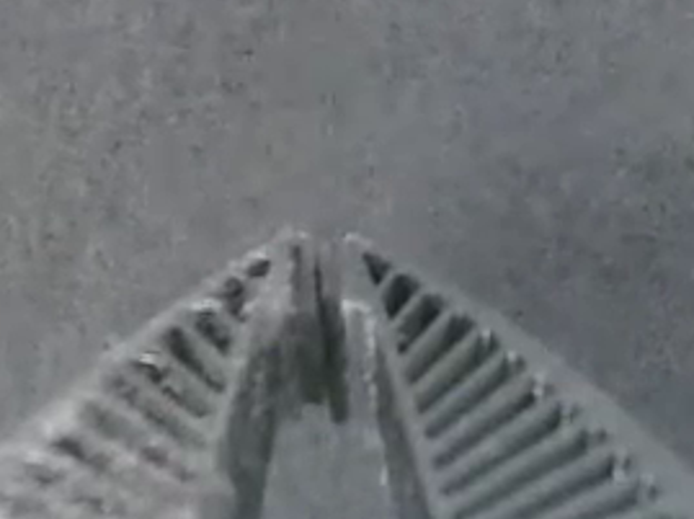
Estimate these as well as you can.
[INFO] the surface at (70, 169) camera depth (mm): 167
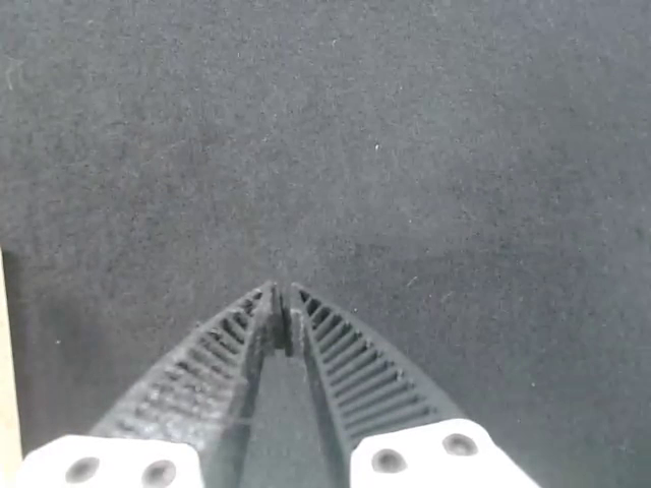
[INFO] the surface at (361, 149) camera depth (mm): 174
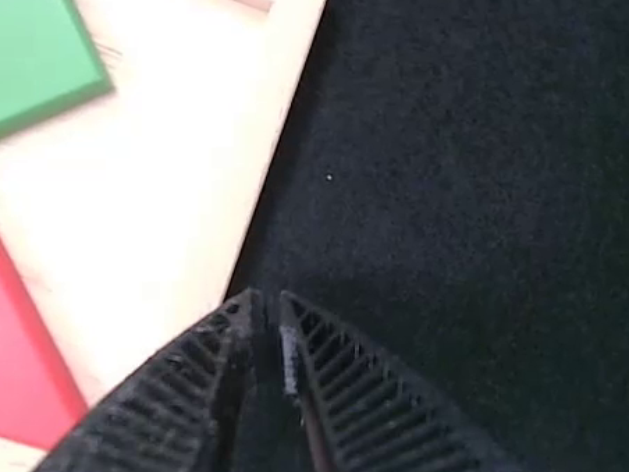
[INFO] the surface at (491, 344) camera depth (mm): 146
